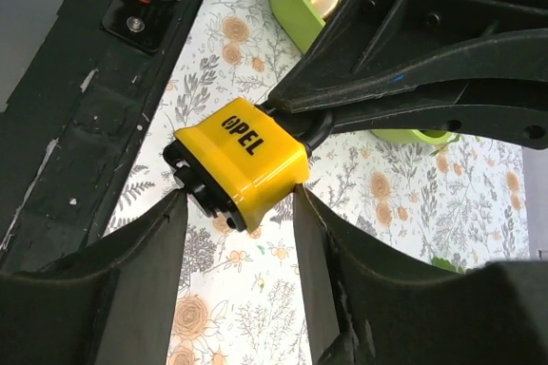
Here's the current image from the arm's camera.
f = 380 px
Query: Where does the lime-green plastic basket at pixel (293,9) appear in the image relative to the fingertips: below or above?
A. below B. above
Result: B
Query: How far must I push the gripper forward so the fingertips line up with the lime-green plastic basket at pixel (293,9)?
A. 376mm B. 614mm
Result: A
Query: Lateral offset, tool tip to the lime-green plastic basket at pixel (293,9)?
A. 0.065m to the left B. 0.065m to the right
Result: B
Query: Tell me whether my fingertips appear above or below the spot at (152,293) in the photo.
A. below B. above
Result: B
